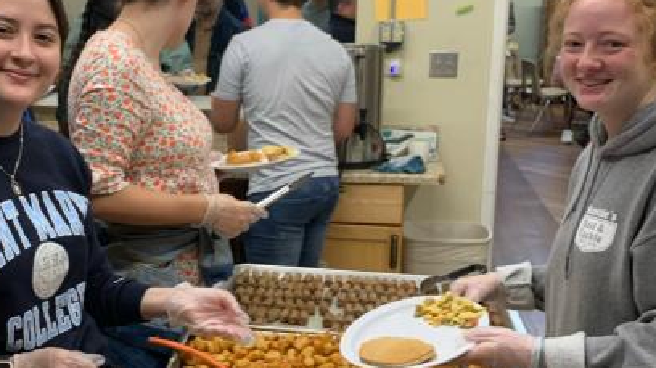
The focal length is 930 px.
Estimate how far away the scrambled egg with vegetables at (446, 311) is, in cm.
183.2
